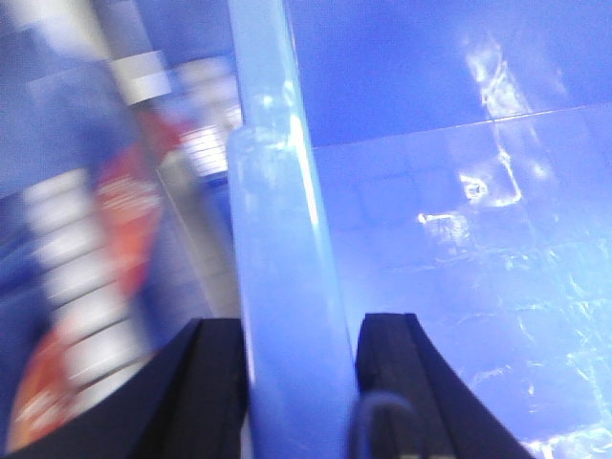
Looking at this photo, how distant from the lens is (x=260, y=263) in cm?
10.3

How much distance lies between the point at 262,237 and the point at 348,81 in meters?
0.196

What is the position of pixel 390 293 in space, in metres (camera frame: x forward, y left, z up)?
(0.283, -0.057, -0.050)

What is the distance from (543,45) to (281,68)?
0.749ft

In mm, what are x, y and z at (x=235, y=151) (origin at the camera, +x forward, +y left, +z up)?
(116, 15, 14)

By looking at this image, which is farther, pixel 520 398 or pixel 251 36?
pixel 520 398

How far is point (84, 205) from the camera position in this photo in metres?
0.420

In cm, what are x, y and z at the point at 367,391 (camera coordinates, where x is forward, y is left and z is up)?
(9.0, -1.4, -3.5)

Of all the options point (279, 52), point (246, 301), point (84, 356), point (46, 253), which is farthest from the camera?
point (46, 253)

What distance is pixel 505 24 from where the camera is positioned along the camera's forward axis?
0.258 m

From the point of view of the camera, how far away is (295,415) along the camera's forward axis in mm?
91

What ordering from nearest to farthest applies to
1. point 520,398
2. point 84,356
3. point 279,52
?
point 279,52 → point 520,398 → point 84,356

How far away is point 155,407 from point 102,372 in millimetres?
294

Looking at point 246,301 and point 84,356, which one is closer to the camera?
point 246,301

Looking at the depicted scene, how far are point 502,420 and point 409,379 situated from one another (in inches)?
8.04

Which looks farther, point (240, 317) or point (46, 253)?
point (46, 253)

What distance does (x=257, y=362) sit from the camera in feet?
0.313

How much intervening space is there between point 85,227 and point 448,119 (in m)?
0.312

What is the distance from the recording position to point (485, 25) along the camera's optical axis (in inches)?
9.99

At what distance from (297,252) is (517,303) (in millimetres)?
226

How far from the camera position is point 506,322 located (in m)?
0.277

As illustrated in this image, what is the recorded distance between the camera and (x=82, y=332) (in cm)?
35.7

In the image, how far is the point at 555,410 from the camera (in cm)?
25.7
